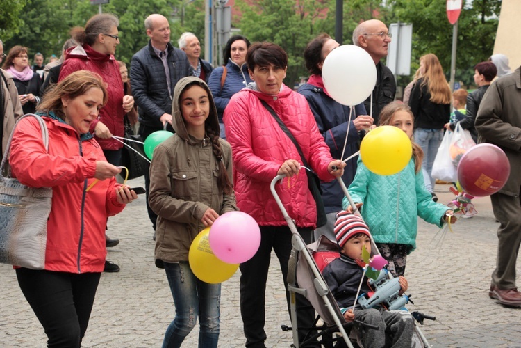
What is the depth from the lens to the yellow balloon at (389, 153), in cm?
440.2
